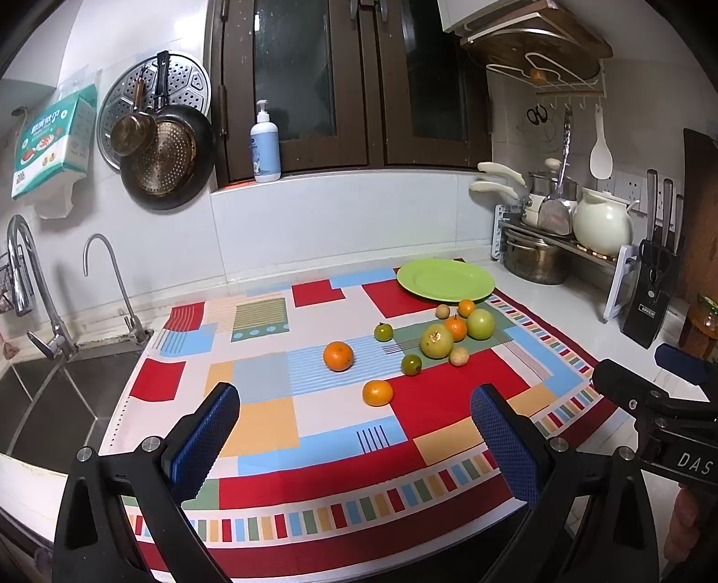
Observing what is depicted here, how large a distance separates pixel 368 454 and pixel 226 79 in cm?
76.7

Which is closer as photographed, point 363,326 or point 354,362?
point 354,362

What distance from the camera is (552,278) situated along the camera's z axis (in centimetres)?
59.3

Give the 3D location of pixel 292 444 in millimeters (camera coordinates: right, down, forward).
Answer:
(-73, 166, 267)

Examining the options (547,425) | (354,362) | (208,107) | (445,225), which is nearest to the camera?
(547,425)

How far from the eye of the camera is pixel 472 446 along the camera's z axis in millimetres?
249

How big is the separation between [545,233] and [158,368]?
847 millimetres

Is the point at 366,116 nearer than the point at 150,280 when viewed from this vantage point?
No

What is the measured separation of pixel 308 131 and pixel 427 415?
2.075 feet

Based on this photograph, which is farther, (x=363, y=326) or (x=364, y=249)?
(x=364, y=249)

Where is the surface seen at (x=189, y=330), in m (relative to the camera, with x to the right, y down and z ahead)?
(-0.341, 0.076, 0.486)

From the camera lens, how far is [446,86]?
61.4cm

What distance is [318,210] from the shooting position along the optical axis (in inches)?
23.57

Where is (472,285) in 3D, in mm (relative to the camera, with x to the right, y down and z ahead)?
(256, -16, 595)

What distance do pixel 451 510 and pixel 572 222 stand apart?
619mm

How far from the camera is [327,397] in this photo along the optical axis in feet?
1.097

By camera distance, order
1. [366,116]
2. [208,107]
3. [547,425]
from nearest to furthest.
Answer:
[547,425]
[208,107]
[366,116]

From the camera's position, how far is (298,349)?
1.407ft

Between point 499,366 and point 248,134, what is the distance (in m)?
0.680

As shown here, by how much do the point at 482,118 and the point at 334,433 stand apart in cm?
88.2

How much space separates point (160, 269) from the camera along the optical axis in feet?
1.745

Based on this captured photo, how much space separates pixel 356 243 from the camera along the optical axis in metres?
0.658

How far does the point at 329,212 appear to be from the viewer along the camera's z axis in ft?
1.994
